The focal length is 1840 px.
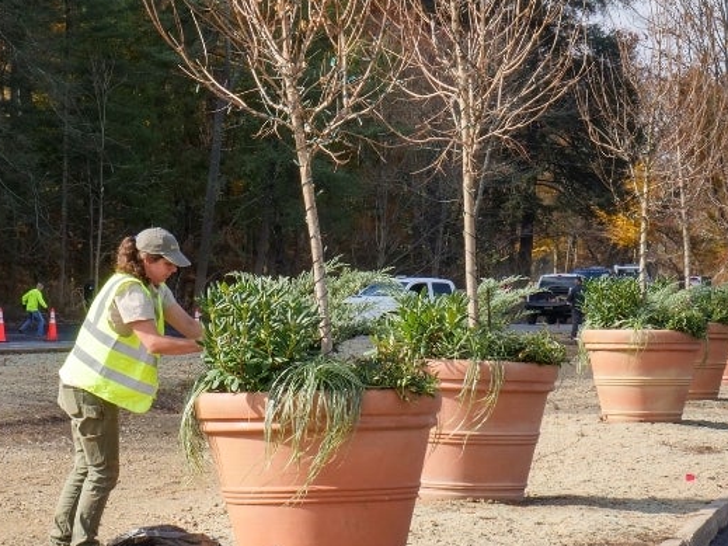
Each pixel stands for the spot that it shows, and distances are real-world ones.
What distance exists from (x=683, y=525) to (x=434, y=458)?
5.92ft

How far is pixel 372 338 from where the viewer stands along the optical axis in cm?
981

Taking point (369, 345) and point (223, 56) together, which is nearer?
point (369, 345)

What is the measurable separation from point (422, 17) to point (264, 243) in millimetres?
37606

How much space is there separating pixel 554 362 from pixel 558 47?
42406mm

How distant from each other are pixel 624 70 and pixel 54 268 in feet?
78.9

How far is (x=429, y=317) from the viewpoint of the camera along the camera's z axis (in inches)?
458

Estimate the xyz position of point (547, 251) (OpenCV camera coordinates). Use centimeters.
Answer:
(792, -91, 7892)

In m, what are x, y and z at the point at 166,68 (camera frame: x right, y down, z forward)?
(-5.45, -5.66, 51.11)

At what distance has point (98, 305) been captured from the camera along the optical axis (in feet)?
30.1

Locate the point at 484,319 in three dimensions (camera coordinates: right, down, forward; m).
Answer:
(0.80, 0.31, 12.09)

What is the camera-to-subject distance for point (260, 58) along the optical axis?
1138 cm

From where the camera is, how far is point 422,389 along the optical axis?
8.96 metres

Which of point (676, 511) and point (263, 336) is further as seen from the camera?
point (676, 511)

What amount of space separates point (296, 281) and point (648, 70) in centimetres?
2051

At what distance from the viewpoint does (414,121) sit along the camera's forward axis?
152 feet

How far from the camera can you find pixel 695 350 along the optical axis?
60.3ft

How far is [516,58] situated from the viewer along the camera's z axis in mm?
15744

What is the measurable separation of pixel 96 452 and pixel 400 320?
287 cm

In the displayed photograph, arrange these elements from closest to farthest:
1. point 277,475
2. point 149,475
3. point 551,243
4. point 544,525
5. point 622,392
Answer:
point 277,475
point 544,525
point 149,475
point 622,392
point 551,243

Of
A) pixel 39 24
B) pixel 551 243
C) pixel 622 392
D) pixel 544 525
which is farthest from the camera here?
pixel 551 243

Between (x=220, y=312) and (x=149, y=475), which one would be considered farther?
(x=149, y=475)

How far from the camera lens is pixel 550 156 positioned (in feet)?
203
